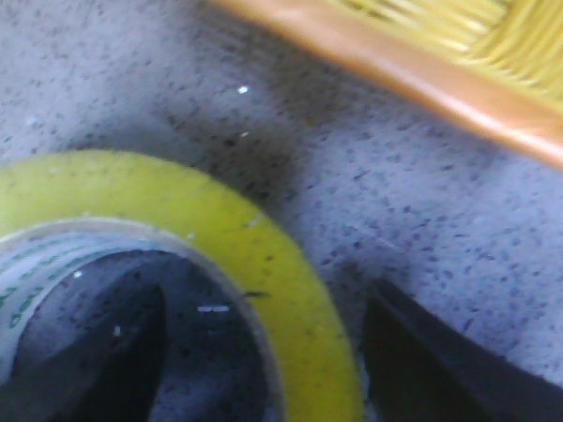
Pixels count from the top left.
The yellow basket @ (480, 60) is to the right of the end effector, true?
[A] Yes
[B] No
A

